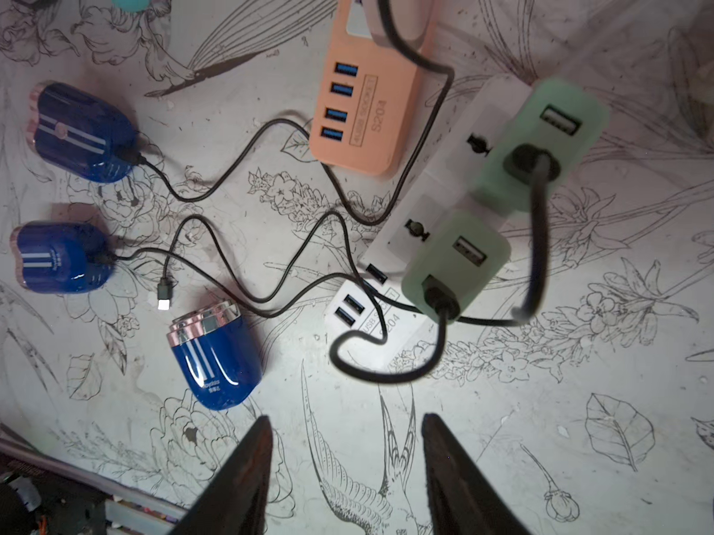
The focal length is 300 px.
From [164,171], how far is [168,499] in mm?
278

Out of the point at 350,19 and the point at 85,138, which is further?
the point at 85,138

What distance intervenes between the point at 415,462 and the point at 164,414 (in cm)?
21.7

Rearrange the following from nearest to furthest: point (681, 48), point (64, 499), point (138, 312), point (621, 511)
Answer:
point (681, 48), point (621, 511), point (138, 312), point (64, 499)

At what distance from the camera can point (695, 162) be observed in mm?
161

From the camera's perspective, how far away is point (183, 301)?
0.790 ft

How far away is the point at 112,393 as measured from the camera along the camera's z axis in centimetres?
27.3

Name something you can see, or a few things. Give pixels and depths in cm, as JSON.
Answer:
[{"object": "loose plug", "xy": [165, 297], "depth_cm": 23.6}, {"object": "white power strip", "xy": [441, 185], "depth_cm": 16.0}]

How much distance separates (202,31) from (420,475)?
33.1 centimetres

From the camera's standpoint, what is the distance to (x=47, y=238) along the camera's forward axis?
22.0 centimetres

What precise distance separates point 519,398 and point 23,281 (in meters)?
0.376

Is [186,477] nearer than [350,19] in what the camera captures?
No

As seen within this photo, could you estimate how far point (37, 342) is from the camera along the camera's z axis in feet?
0.940

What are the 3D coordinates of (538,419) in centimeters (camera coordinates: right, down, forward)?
(11.4, 9.0, 19.7)

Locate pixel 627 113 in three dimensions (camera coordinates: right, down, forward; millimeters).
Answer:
(142, -76, 163)

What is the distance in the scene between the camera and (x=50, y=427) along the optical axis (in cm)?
30.1

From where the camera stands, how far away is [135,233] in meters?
0.241

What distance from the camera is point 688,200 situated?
164 millimetres
